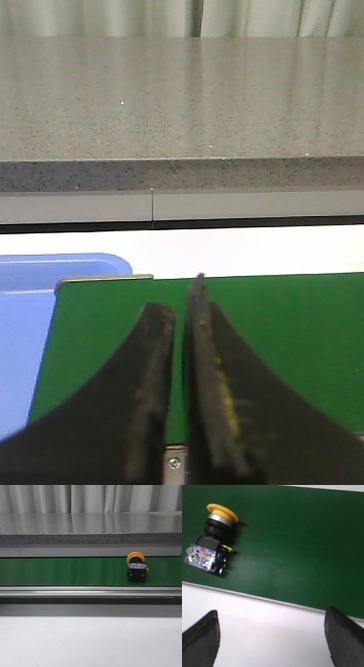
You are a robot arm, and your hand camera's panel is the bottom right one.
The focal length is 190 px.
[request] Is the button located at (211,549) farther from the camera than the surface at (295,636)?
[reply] No
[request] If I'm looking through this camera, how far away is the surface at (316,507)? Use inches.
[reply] About 9.3 inches
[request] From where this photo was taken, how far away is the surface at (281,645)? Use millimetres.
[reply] About 276 millimetres
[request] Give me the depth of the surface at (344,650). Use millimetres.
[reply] About 91 millimetres
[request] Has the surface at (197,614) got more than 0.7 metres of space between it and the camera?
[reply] No
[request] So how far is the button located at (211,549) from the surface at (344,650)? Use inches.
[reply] About 6.9 inches
